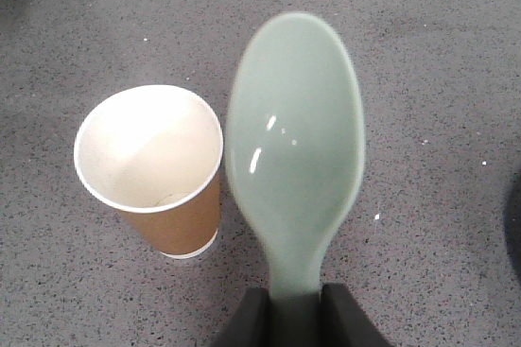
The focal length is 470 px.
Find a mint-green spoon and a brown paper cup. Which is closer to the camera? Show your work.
Mint-green spoon: at (295, 146), depth ≈ 14.2 cm
Brown paper cup: at (156, 167), depth ≈ 34.9 cm
Depths: 14.2 < 34.9
Closer: mint-green spoon
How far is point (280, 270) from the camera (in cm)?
12.1
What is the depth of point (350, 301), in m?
0.107
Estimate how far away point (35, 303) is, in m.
0.357
